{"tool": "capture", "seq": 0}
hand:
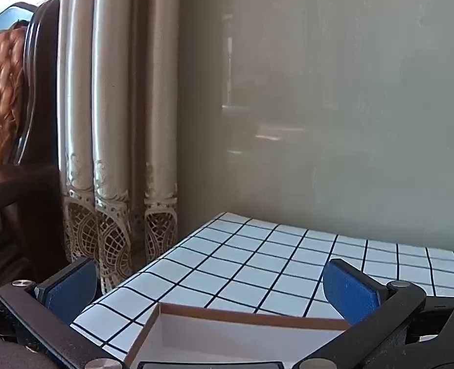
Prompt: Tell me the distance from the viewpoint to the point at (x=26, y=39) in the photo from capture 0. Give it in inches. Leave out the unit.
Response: 23.3

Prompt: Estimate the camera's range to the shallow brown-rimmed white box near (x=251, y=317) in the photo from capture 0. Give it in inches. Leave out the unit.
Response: 10.6

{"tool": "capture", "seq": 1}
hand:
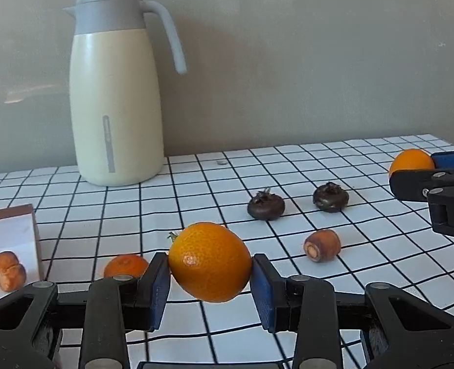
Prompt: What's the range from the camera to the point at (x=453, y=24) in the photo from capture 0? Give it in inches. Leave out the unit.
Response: 16.9

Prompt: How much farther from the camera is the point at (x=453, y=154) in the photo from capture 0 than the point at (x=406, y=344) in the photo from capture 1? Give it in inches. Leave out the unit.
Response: 15.9

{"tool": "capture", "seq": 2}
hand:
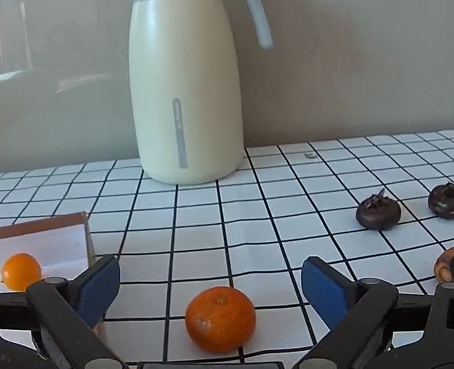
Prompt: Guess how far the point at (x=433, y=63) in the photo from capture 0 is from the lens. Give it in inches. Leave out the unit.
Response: 18.0

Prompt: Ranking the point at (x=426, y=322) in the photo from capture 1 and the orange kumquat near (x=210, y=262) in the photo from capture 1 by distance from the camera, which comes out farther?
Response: orange kumquat near (x=210, y=262) in the photo from capture 1

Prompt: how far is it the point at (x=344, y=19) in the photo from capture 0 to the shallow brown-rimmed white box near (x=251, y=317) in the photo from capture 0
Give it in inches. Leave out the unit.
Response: 17.7

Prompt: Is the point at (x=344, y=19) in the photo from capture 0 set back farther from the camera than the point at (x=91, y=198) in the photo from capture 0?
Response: no

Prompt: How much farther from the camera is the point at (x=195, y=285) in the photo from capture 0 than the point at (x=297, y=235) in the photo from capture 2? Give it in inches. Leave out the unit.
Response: 2.7

